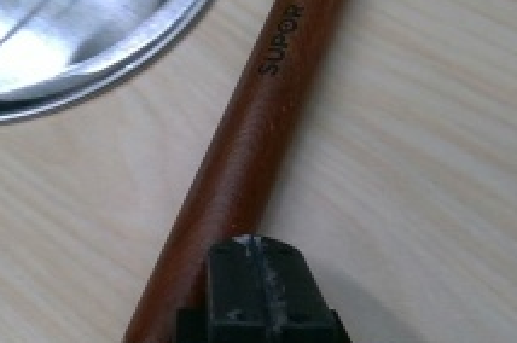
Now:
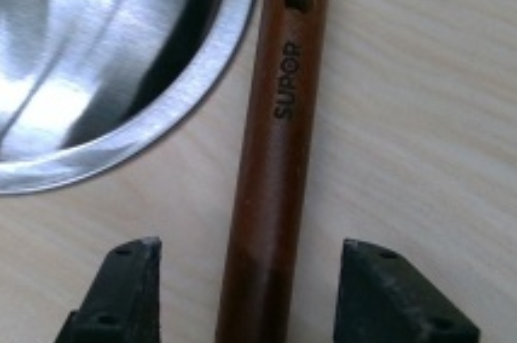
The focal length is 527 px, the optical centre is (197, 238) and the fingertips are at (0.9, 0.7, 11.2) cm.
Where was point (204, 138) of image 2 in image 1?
[149, 94]
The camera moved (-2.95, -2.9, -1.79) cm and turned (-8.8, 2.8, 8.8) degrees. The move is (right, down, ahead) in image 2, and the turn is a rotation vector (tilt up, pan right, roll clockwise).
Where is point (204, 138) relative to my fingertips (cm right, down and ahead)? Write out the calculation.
Same point in image 1: (149, 94)
Lens distortion: small
Corrected for the turn = (149, 94) rotated by (8.8, -2.8, -8.8) degrees = (90, 13)
Shift in y = 13 - 138 = -125 px
Pixels from centre = 13 - 238 = -225 px
Depth = (focal length * move down - pixels from centre * move ahead) / shift = (527 * (-2.9) - (-225) * (-1.79)) / (-125) = (-1528.3 - 402.75) / (-125) = -1931.05 / (-125) = 15.4 cm
Right of the camera = (x - centre x) * depth / focal length = (204 - 197) * 15.4 / 527 = 0.2 cm
Down from the camera = (y - centre y) * depth / focal length = (138 - 238) * 15.4 / 527 = -2.9 cm
Offset = (right, down, depth) - fingertips = (0.2, -2.9, 15.4) - (0.9, 0.7, 11.2) = (-0.7, -3.6, 4.2) cm
Between the fingers? no
